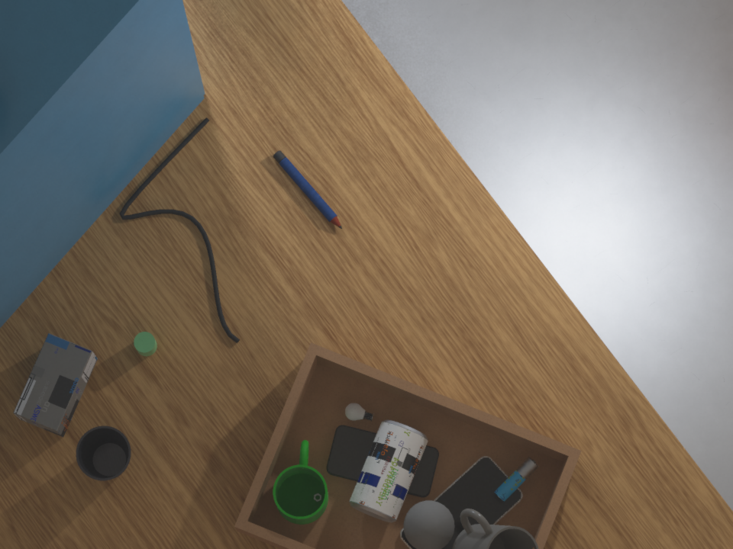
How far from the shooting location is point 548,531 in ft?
9.818

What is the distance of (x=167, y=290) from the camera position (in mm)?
3127

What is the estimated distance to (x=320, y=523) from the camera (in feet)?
10.056

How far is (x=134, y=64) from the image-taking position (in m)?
2.774

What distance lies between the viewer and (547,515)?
2.996m

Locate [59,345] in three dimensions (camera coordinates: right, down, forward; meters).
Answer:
(-0.403, 0.094, 3.042)

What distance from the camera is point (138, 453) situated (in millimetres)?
3085

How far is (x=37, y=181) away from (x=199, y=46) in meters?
0.493

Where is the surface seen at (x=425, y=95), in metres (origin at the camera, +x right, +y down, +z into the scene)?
(0.100, -0.304, 3.938)

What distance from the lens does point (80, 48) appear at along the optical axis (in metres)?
2.600

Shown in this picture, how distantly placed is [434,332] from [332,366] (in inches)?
5.92

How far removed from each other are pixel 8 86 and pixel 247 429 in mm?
695

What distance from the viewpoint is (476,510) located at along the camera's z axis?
10.042 ft

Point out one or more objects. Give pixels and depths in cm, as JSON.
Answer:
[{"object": "battery", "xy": [516, 479], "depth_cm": 304.5}, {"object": "can", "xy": [389, 470], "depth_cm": 301.3}]

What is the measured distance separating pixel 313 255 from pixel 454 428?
30.2 cm

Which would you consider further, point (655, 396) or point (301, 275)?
point (655, 396)

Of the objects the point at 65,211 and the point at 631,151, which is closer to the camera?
the point at 65,211

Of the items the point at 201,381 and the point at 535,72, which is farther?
the point at 535,72
